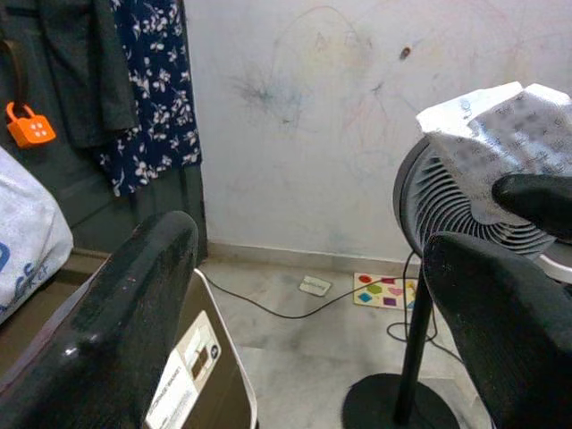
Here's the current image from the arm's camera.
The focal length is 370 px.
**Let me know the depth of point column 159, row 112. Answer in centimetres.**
Around 102.8 centimetres.

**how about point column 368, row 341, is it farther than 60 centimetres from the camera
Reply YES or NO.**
YES.

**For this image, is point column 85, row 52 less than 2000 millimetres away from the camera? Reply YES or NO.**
YES.

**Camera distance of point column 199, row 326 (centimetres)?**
Around 31.7 centimetres.

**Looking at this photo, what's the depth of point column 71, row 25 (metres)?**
Around 0.703 metres.

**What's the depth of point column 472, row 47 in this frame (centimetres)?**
Around 112.5 centimetres.

